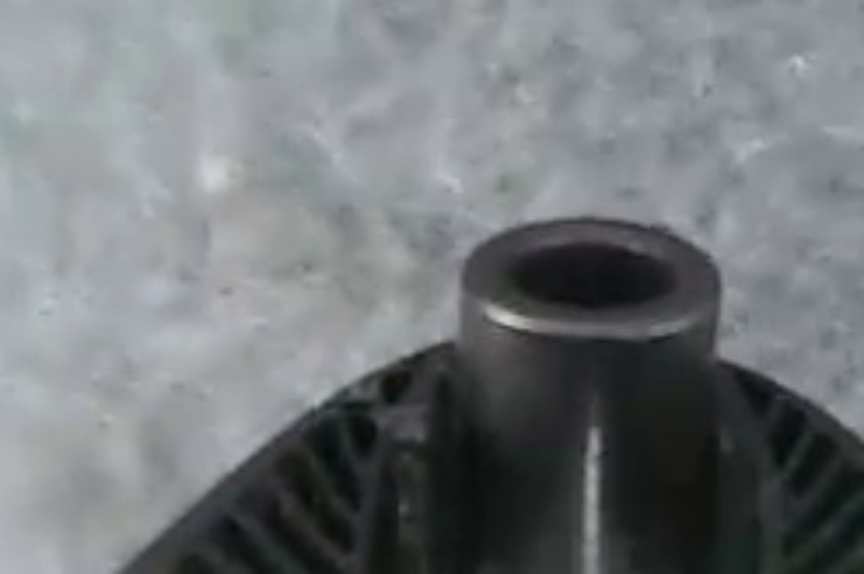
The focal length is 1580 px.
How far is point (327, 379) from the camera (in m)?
0.164
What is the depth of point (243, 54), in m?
0.164
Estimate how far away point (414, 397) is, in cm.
12.4
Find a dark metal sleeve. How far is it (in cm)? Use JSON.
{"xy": [585, 330], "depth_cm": 11.3}
